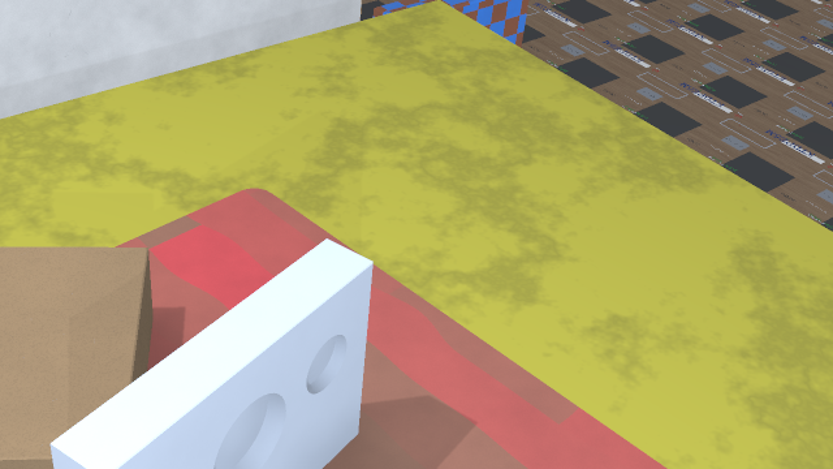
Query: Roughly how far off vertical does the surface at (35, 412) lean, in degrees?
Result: 90°.
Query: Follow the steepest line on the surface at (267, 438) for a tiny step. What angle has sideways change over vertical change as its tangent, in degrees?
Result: 42°.
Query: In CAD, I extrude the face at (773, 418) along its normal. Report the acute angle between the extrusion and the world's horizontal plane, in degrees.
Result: 90°.
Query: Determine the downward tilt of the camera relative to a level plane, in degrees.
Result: 36°.
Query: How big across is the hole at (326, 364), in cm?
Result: 2.9 cm.
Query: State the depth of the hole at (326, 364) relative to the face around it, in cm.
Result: 0.7 cm.
